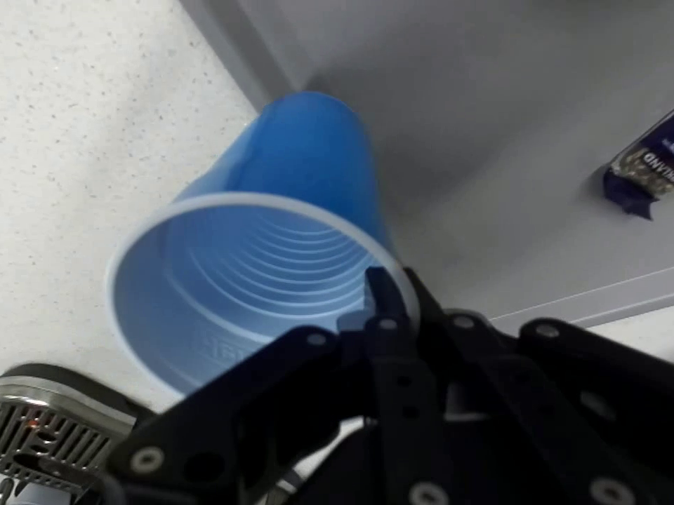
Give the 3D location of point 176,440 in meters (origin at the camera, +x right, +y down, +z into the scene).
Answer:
(-0.028, 0.032, 0.087)

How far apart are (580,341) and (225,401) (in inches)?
3.16

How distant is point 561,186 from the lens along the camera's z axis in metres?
0.319

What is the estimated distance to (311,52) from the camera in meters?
0.270

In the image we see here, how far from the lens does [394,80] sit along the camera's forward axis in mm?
279

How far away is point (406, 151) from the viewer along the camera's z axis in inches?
12.11

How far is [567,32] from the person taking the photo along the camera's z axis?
0.851 ft

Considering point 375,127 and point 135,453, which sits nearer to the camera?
point 135,453

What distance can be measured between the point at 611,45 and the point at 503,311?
0.647 ft

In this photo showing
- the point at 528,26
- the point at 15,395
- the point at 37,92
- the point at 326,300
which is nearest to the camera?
the point at 326,300

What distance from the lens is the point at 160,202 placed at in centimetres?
34.3

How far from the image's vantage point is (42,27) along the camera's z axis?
266 mm

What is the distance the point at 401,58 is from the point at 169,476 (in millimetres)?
243

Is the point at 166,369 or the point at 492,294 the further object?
the point at 492,294

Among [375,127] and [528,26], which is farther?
[375,127]

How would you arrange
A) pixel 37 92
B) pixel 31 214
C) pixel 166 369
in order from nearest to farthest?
pixel 166 369 → pixel 37 92 → pixel 31 214

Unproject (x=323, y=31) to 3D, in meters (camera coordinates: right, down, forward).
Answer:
(-0.007, -0.114, 0.263)

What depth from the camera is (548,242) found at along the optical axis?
34.8cm

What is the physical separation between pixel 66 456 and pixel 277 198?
0.505 meters

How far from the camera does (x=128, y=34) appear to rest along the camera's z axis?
26.8 centimetres

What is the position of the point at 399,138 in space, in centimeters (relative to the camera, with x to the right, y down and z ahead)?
(3.6, -6.7, 30.2)

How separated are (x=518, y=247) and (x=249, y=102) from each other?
0.201 m

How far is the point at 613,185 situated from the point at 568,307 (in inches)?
4.42
